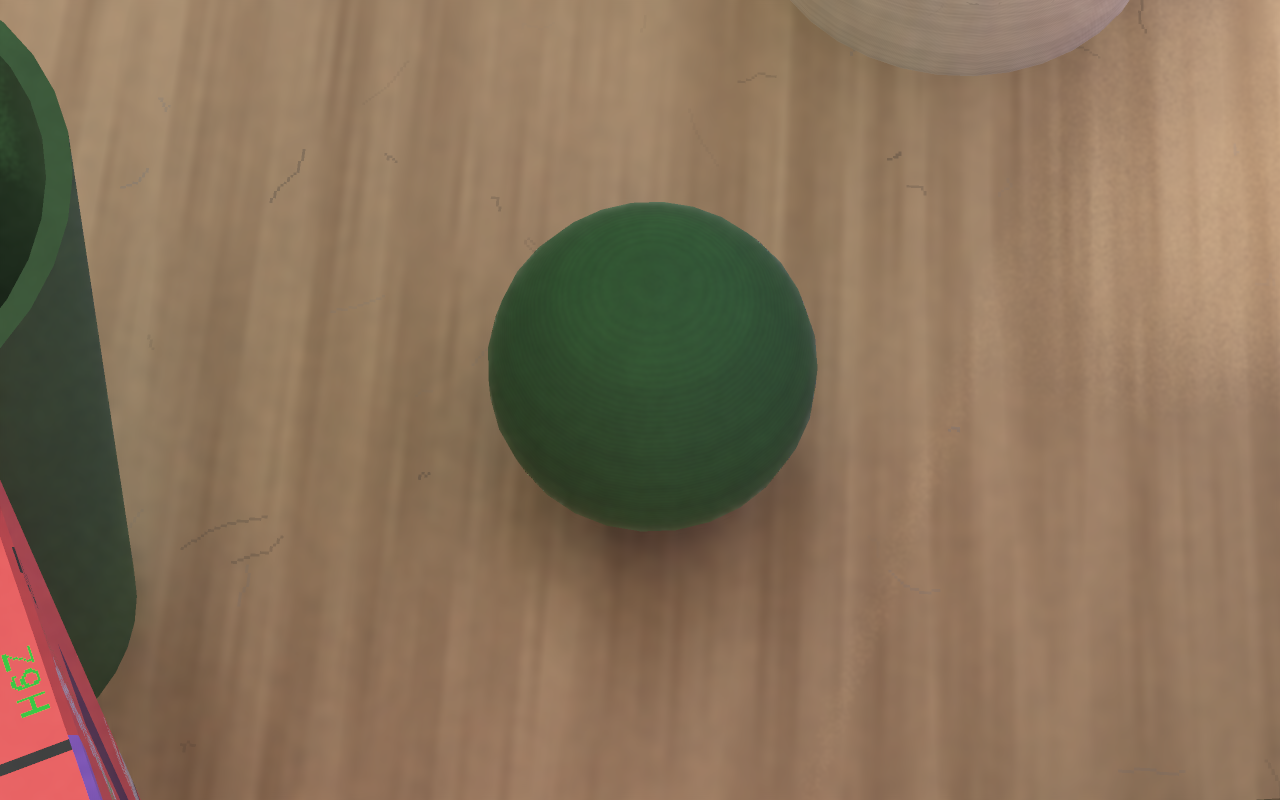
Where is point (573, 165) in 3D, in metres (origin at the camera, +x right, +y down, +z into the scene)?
(-0.011, -0.038, 0.455)

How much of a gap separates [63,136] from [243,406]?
0.115m

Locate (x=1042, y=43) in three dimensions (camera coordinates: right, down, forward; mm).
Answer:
(65, -57, 456)

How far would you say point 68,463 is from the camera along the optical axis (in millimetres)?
349

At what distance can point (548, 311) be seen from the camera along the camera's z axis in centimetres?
39.2

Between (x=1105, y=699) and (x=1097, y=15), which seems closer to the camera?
(x=1105, y=699)

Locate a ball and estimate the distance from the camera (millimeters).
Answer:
(652, 366), 386 millimeters

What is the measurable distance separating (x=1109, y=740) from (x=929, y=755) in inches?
1.03

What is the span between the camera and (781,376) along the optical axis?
0.394m

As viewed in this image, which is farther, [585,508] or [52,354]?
[585,508]

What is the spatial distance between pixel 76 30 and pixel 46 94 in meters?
0.146

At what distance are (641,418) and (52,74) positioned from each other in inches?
5.31

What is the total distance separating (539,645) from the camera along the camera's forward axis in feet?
1.361

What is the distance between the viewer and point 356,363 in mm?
437

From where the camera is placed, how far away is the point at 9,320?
31.1 cm

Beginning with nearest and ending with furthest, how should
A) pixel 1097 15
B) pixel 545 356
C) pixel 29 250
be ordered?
pixel 29 250
pixel 545 356
pixel 1097 15

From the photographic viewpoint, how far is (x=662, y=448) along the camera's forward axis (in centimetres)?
38.9

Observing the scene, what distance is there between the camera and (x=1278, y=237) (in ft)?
1.471
